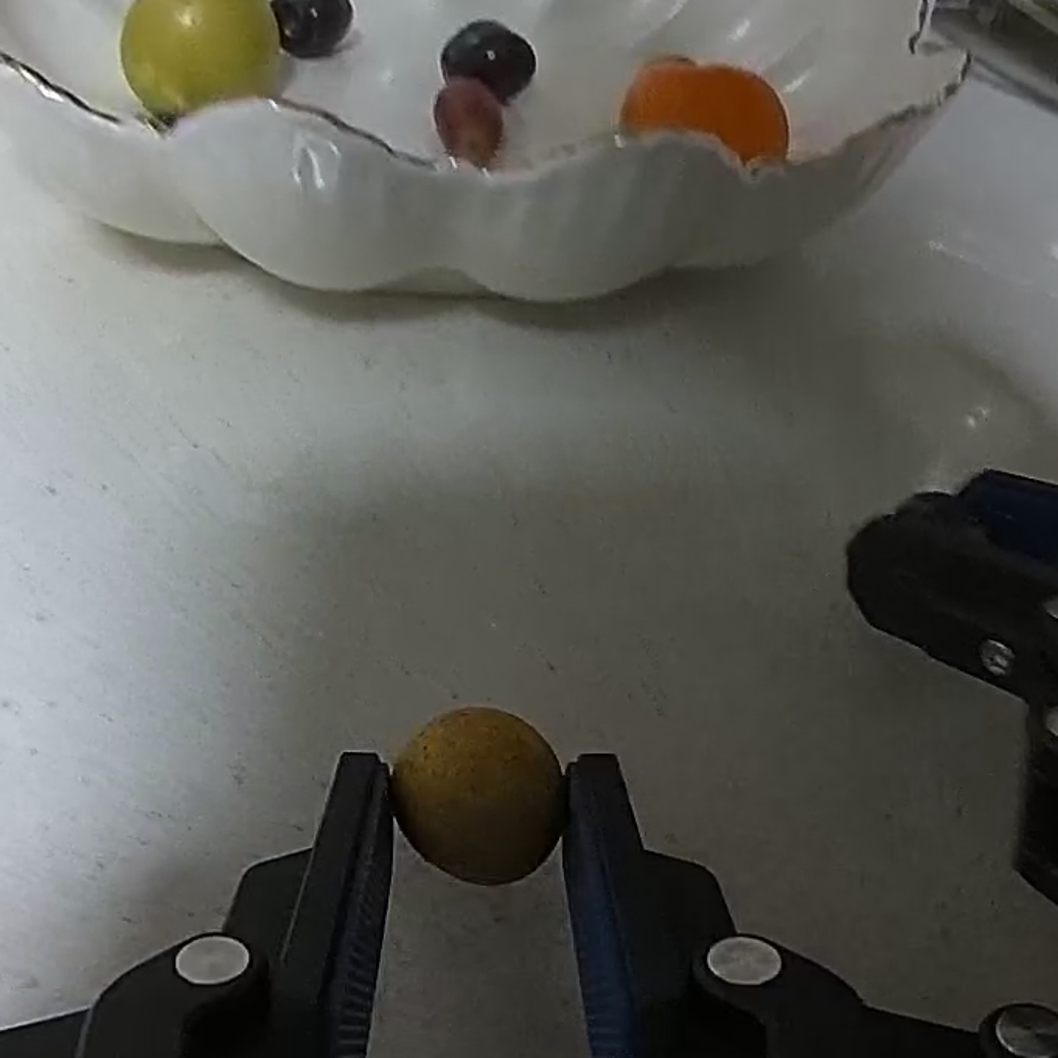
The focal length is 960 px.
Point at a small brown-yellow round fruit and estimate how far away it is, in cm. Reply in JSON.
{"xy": [480, 797], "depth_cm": 11.0}
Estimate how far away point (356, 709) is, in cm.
15.3
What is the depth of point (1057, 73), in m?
0.43
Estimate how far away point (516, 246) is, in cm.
17.2
